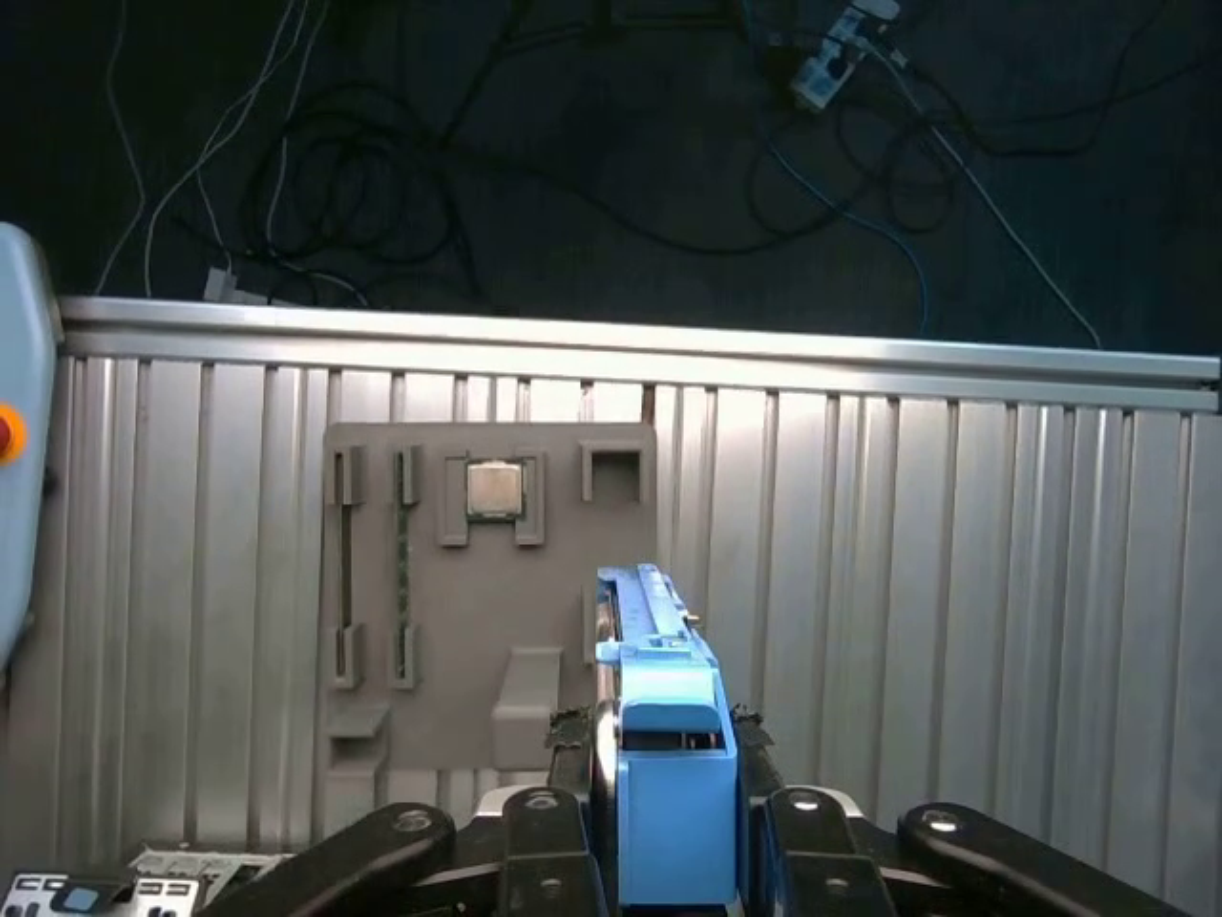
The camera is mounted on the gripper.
open gripper how much for the processor chip?
Approximately 3.4 cm.
Along the viewing direction, how far away is the ribbed table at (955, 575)?
Approximately 49.1 cm.
How far would I have to move to get from the ribbed table to the disk at (669, 812) in a straight line?
Approximately 42.4 cm.
I need the actual distance from the grey fixture plate at (430, 633) to the processor chip at (493, 490), not the on-screen one.
Approximately 10.0 cm.
Seen from the camera, which is farther off, the grey fixture plate or the disk?
The grey fixture plate.
